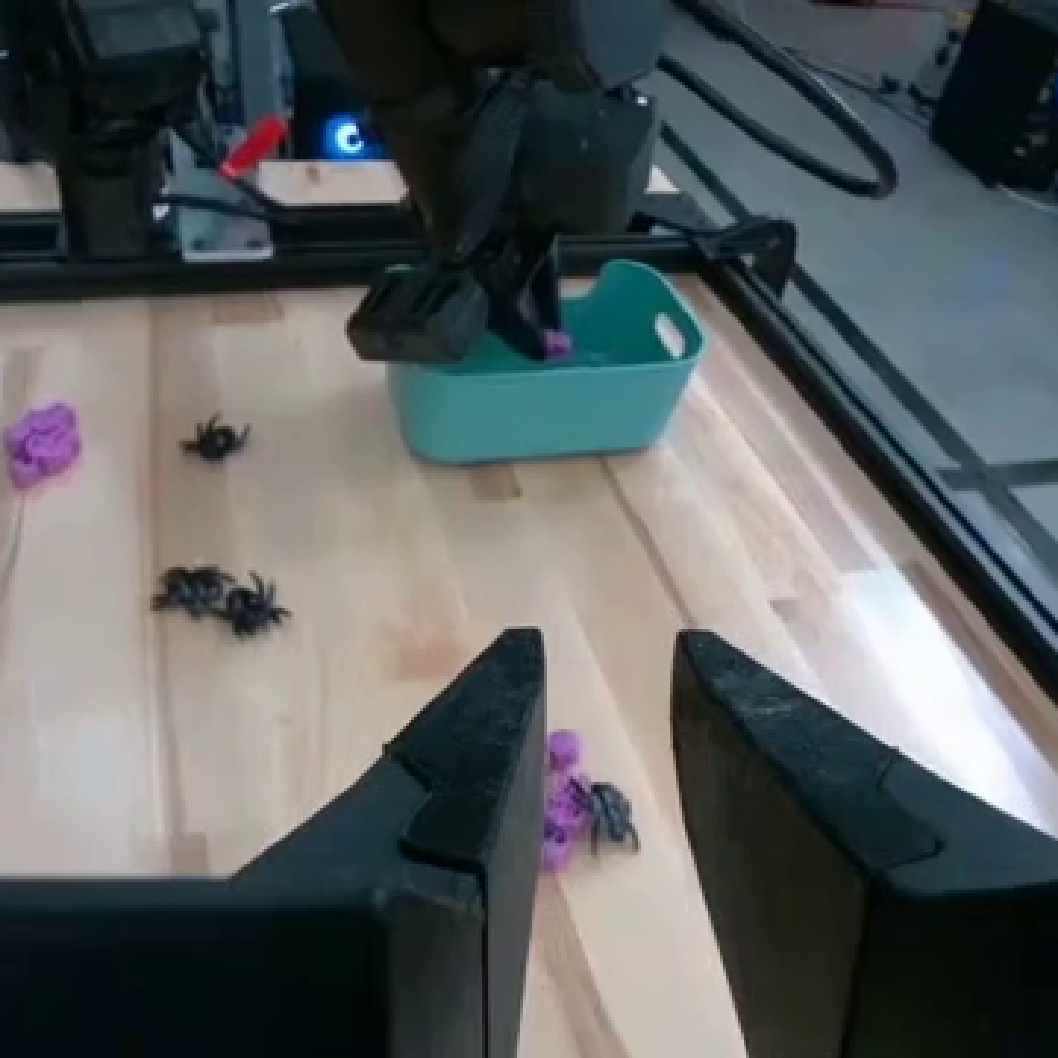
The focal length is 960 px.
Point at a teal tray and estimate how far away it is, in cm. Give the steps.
Location: (489, 409)
Edges: (416, 453), (699, 321)
Size in pixels = √((699 − 416)² + (453 − 321)²) = 312 px
Physical size ≈ 15.6 cm
Depth = focal length × physical size / size in pixels = 960 × 15.6 / 312 = 48.0 cm
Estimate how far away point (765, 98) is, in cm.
357.3
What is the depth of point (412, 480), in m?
0.453
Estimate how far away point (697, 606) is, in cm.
41.4
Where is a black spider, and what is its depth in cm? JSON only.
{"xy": [213, 442], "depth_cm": 45.0}
